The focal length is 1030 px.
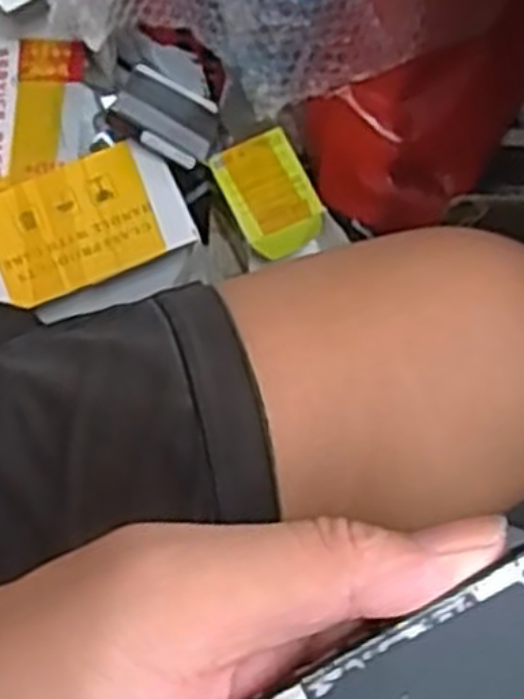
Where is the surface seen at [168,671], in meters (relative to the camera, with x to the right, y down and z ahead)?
(-0.017, 0.059, 0.184)

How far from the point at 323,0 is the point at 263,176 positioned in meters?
0.213

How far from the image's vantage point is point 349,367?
382 mm

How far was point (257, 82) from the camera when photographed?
827 millimetres

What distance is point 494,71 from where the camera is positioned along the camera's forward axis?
37.30 inches

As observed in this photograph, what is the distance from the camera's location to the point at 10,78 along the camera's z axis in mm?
1072

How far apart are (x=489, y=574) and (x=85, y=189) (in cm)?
77.2

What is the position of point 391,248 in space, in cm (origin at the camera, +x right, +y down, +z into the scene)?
(5.1, -4.0, 42.1)

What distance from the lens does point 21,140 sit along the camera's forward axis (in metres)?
1.045

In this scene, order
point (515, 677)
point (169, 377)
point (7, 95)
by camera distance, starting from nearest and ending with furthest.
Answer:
point (515, 677), point (169, 377), point (7, 95)

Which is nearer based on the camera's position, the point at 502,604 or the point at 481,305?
the point at 502,604

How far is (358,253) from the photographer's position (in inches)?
16.68

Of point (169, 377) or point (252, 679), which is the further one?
point (169, 377)

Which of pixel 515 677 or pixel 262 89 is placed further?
pixel 262 89

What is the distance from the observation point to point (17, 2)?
939 millimetres

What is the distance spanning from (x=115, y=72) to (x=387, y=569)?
3.101ft

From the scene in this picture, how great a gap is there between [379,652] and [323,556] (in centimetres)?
2.4

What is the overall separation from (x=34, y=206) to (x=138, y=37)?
231 millimetres

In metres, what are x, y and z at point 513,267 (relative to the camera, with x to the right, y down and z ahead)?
(0.096, -0.031, 0.405)

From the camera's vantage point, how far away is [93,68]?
1073 millimetres

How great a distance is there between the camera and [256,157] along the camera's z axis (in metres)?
0.968

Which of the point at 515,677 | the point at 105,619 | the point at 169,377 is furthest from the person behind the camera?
the point at 169,377

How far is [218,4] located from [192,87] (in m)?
0.264
